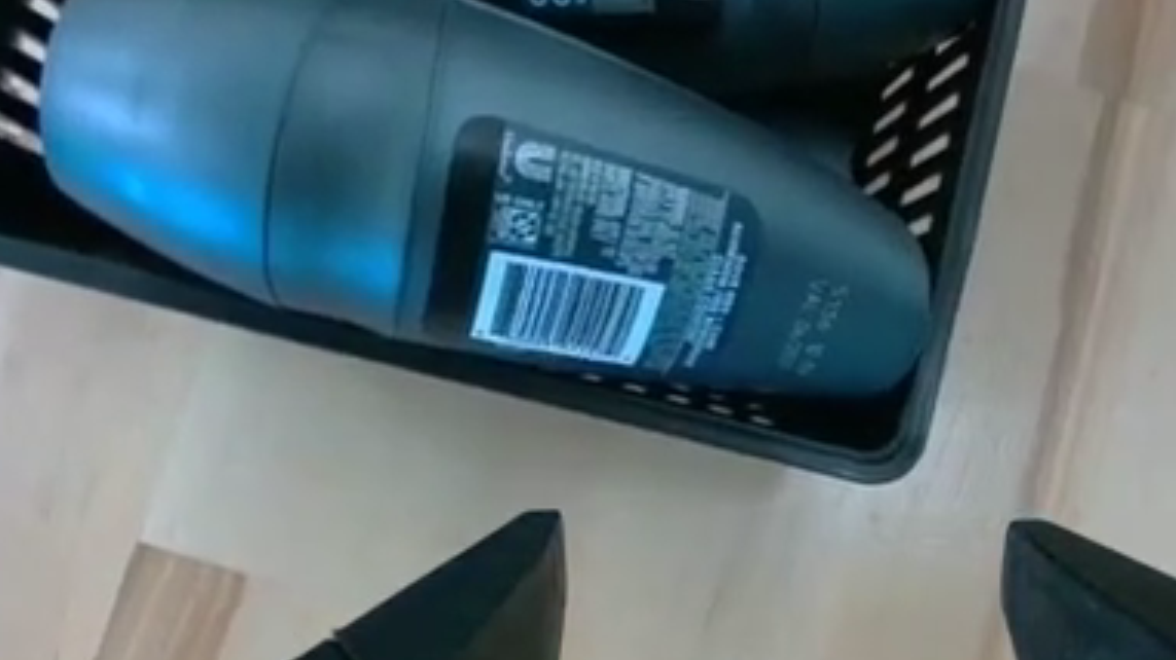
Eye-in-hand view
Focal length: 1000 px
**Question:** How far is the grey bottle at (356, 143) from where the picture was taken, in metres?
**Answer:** That's 0.119 metres.

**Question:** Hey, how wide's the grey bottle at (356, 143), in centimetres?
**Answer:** Looks like 4.3 centimetres.

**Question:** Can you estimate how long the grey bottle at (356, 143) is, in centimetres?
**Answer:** It's about 11.5 centimetres long.

